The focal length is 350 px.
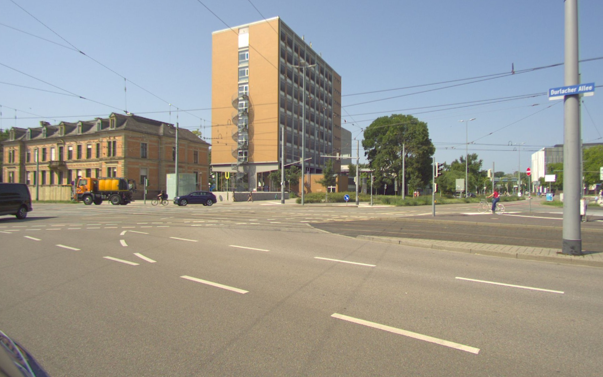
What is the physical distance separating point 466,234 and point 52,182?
7351 cm

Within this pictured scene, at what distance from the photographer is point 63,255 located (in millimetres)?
8026

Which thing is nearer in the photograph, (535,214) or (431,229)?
(431,229)

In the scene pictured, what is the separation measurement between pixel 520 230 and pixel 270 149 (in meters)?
63.3

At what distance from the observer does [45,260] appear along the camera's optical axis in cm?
743

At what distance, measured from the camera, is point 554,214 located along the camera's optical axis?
23816 mm

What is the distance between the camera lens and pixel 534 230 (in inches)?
582

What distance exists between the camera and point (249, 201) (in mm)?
55297

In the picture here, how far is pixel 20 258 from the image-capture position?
25.4ft

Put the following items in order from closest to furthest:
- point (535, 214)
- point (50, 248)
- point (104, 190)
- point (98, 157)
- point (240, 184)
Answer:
point (50, 248), point (535, 214), point (104, 190), point (98, 157), point (240, 184)

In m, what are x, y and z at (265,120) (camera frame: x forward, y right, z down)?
(75.69, -7.82, -14.49)

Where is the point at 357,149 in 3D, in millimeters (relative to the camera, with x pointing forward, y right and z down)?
(40075, 6423, -4338)

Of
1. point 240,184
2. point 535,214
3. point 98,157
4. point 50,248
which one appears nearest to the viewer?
point 50,248

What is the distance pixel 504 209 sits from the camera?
24040mm

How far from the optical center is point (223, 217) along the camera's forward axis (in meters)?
21.8

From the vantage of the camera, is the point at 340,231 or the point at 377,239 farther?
the point at 340,231

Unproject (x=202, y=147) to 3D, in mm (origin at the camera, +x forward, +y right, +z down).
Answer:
(70621, -20177, -8140)

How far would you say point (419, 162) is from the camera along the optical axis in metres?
79.0

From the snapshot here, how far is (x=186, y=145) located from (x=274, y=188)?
19154 millimetres

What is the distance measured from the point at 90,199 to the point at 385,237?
3798 centimetres

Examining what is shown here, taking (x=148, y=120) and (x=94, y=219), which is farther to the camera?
(x=148, y=120)

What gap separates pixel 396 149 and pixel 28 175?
247 ft

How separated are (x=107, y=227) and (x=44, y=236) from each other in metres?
3.70
